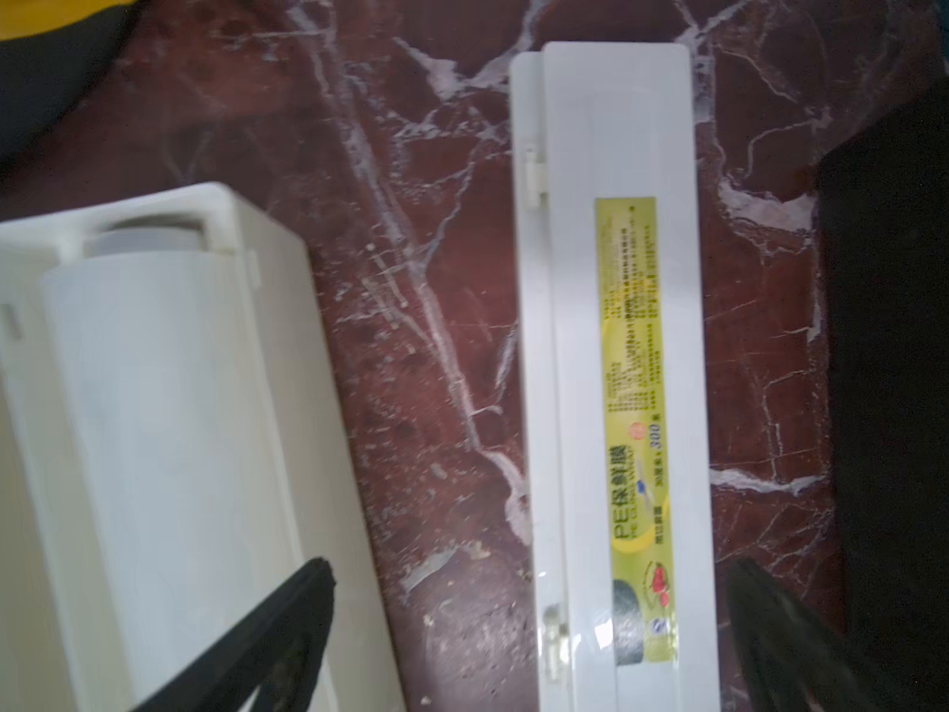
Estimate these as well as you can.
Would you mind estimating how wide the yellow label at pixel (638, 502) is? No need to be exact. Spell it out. thirty millimetres
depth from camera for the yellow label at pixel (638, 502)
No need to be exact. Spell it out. one hundred ninety-six millimetres
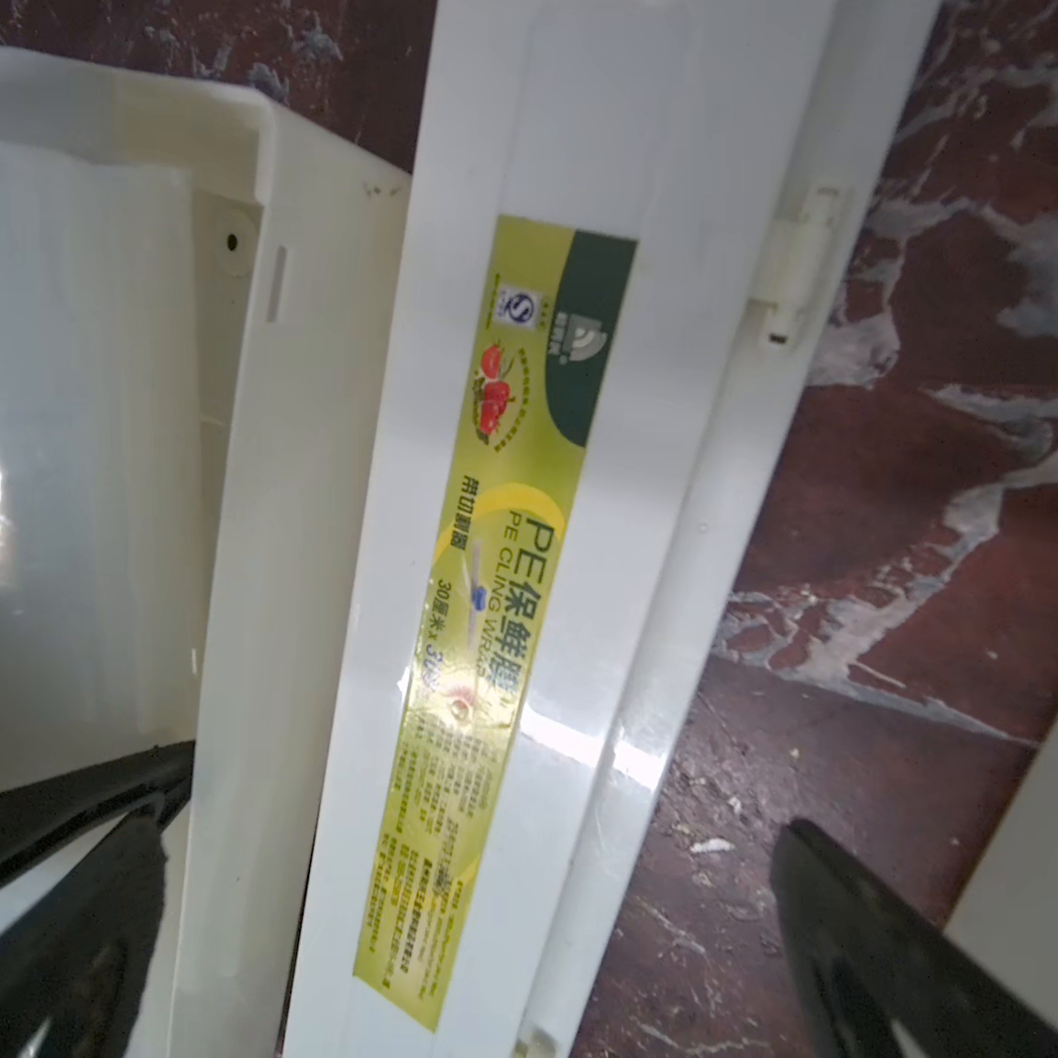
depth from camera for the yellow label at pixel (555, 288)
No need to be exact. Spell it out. one hundred twenty-eight millimetres
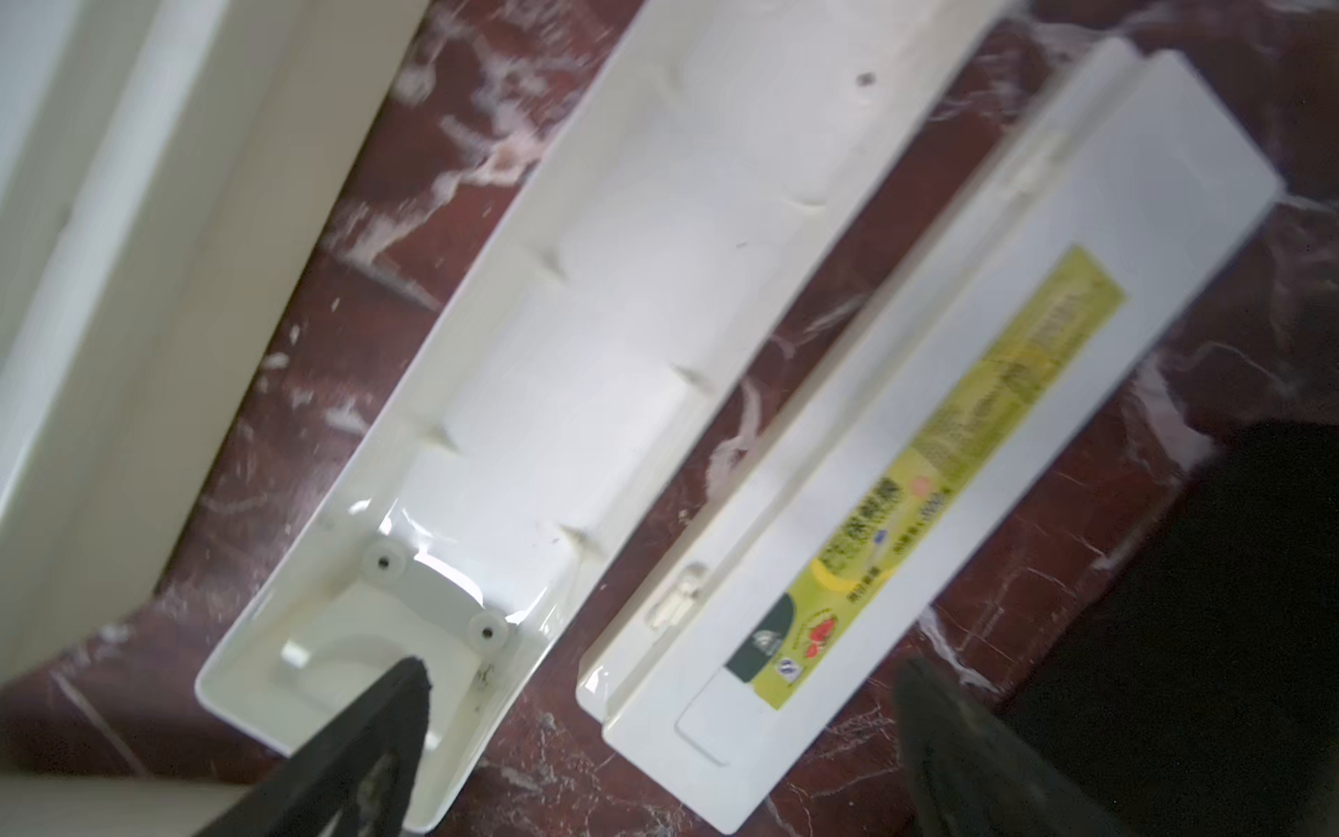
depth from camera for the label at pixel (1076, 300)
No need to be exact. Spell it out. one hundred eighty-seven millimetres
